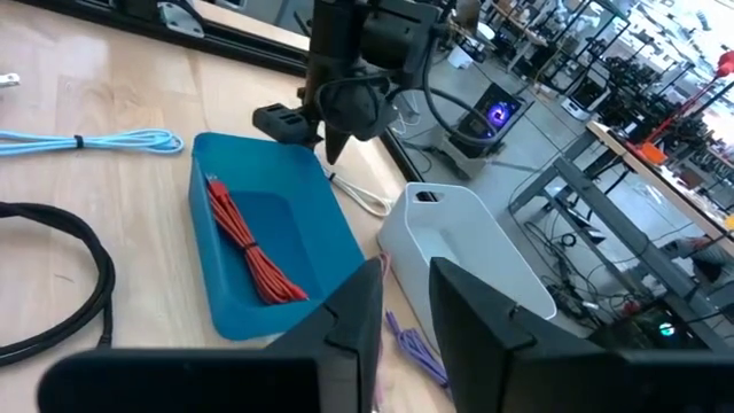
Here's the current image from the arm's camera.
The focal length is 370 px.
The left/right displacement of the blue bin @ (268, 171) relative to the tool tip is 0.120 meters to the left.
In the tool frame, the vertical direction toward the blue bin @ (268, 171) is down.
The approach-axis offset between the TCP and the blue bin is 0.293 meters.
